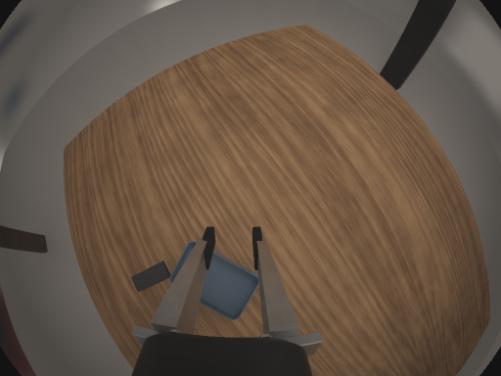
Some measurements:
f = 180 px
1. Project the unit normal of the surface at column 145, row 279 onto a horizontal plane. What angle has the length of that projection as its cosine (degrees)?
Roughly 90°.
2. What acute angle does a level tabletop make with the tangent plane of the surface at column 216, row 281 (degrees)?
Roughly 0°.
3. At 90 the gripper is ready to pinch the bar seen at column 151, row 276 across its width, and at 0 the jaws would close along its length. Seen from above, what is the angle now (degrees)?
Roughly 29°.
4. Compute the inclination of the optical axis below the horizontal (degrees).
Roughly 73°.
